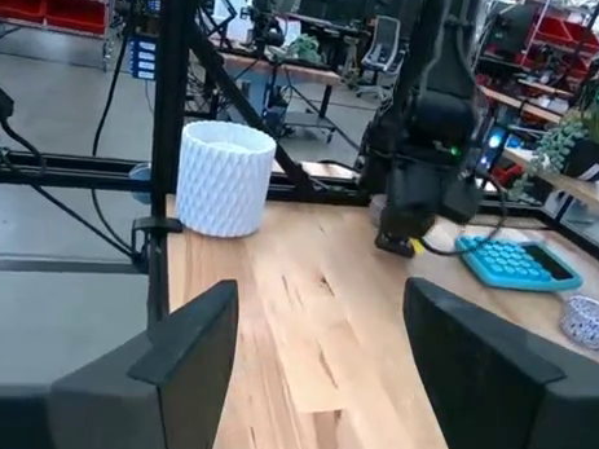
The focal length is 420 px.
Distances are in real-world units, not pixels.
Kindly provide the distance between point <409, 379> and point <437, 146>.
25.0cm
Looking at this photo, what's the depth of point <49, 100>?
303.9cm
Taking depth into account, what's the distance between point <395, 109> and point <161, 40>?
33.9cm
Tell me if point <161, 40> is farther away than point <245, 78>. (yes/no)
no
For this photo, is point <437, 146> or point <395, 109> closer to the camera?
point <437, 146>
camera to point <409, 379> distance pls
39.5cm
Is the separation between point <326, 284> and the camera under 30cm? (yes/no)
no
